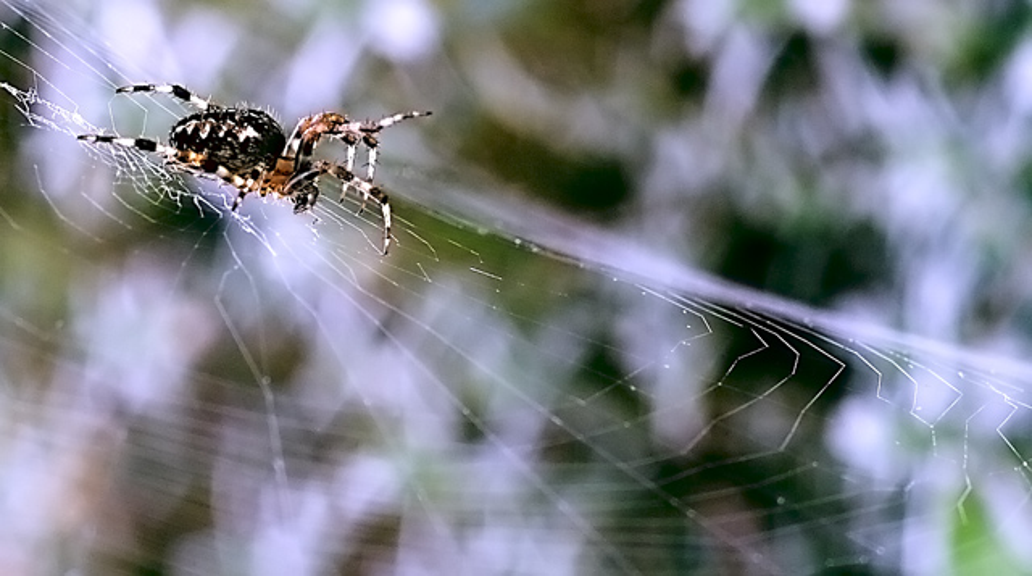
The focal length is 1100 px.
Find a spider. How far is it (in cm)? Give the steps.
Location: (265, 149)
Opposite edges: (81, 136), (374, 168)
Span in pixels = √((374 − 81)² + (168 − 136)²) = 295 px
True span ≈ 2.5 cm
Depth = focal length × true span ÷ span in pixels = 1100 × 2.5 ÷ 295 = 9.3 cm
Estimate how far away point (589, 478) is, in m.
0.13
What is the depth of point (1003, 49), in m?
0.10
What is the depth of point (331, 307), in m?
0.12
